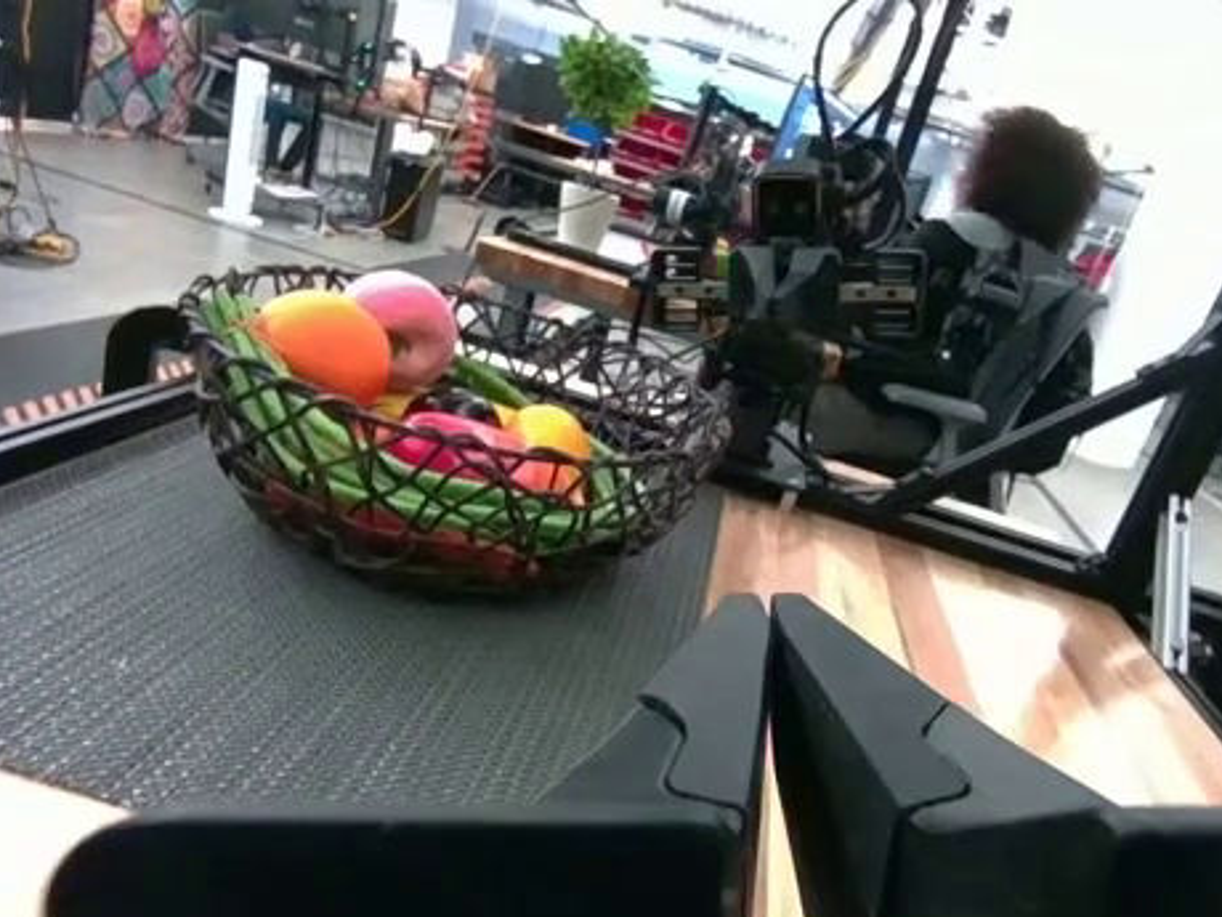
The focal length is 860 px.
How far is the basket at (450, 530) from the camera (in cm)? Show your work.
Real size ≈ 25.4 cm
Opposite edges: (201, 398), (699, 481)
Size in the image = √((699 - 201)² + (481 - 398)²) = 505 px
Depth = focal length · real size / size in the image = 860 · 25.4 / 505 = 43.3 cm
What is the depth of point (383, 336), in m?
0.511
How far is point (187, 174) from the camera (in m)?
5.417
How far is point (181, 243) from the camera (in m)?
4.210
